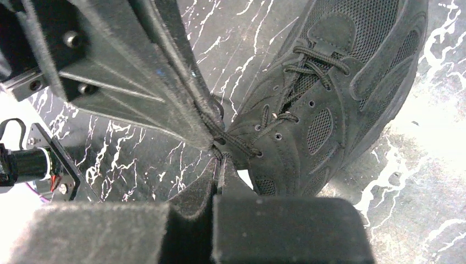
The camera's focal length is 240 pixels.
Input: Estimate how far the shoe sits to the left or right of the gripper tips. In cm, please.
Output: 6.7 to the right
Input: Work out how far the gripper fingertips are from the thin black shoelace near (x=222, y=137). In cm, please. Just the number.
Output: 2.1
Input: From the fingertips, how far forward (along the gripper axis) is the shoe, in cm? Just the number.
Output: 3.1
